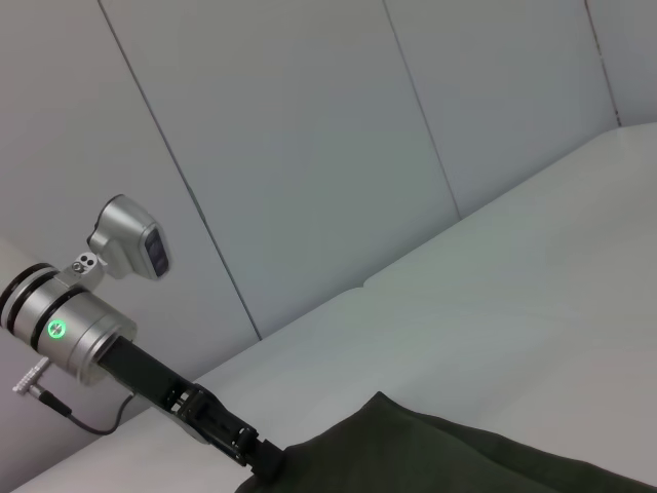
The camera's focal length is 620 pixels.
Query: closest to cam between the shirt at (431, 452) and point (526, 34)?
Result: shirt at (431, 452)
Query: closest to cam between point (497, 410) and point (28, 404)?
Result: point (497, 410)
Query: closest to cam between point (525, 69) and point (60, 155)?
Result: point (60, 155)
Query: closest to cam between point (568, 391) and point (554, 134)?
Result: point (568, 391)
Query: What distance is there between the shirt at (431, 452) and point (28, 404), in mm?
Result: 530
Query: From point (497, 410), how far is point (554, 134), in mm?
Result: 741
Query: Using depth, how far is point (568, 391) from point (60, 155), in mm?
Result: 617
